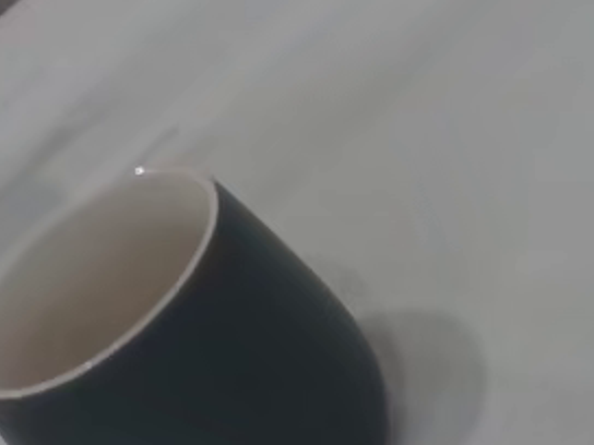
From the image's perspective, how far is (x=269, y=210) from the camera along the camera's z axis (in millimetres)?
475

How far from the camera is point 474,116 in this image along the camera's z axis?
449 millimetres

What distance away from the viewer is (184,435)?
0.320 m

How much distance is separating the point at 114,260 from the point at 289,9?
23.6 cm

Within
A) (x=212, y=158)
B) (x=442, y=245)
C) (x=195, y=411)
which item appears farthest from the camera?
(x=212, y=158)

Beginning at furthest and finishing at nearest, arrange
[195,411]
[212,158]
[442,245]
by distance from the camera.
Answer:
[212,158], [442,245], [195,411]

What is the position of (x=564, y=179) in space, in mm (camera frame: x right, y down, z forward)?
(81, -13, 402)

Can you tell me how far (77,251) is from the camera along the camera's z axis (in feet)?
1.226

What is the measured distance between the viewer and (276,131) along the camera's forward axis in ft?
1.676

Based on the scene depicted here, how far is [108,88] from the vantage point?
2.058ft

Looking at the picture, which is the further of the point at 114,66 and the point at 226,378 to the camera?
the point at 114,66

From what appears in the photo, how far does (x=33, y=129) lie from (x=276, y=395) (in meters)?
0.346

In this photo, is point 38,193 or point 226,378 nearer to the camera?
point 226,378

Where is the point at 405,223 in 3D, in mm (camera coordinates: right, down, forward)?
(35, 0, 428)

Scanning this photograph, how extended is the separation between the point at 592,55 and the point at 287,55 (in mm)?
152

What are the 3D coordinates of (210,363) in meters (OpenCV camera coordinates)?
(-0.021, 0.034, 0.317)

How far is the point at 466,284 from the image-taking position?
1.283 feet

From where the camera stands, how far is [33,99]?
668 mm

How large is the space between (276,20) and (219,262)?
0.278 metres

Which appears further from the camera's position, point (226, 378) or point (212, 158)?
point (212, 158)

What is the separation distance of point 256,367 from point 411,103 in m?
0.177

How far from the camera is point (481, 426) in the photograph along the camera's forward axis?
350 millimetres

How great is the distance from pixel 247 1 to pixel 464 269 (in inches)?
9.92
